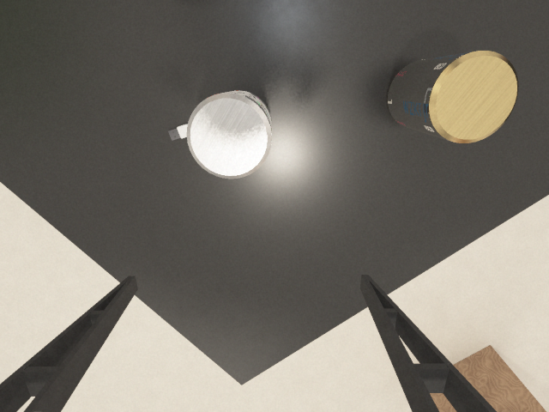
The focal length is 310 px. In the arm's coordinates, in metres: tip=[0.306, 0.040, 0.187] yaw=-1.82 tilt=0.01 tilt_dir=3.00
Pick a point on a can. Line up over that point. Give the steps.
Can: pixel (230, 134)
Spot straight below the gripper: (263, 154)
Error right in the picture ≈ -0.025 m
Error up in the picture ≈ 0.041 m
Picture right, in the arm's axes = (cos(yaw), sin(yaw)) = (cos(-1.82), sin(-1.82)) = (-0.247, -0.969)
Picture up, in the arm's axes = (-sin(yaw), cos(yaw)) = (0.969, -0.247)
Move = error right × picture right + error up × picture up = -0.025 × (-0.247, -0.969) + 0.041 × (0.969, -0.247) = (0.046, 0.014) m
New position = tip + move = (0.306, 0.040) + (0.046, 0.014) = (0.352, 0.054) m
Length of the move = √(0.046² + 0.014²) = 0.048 m
Already lined up (within 0.02 m)? 0.048 ≥ 0.02, so no
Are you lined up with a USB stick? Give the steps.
USB stick: pixel (178, 132)
Spot straight below the gripper: (263, 154)
Error right in the picture ≈ -0.098 m
Error up in the picture ≈ 0.028 m
Picture right, in the arm's axes = (cos(yaw), sin(yaw)) = (cos(-1.82), sin(-1.82)) = (-0.247, -0.969)
Picture up, in the arm's axes = (-sin(yaw), cos(yaw)) = (0.969, -0.247)
Move = error right × picture right + error up × picture up = -0.098 × (-0.247, -0.969) + 0.028 × (0.969, -0.247) = (0.051, 0.088) m
New position = tip + move = (0.306, 0.040) + (0.051, 0.088) = (0.357, 0.128) m
Length of the move = √(0.051² + 0.088²) = 0.102 m
Lined up (within 0.02 m)? 0.102 ≥ 0.02, so no
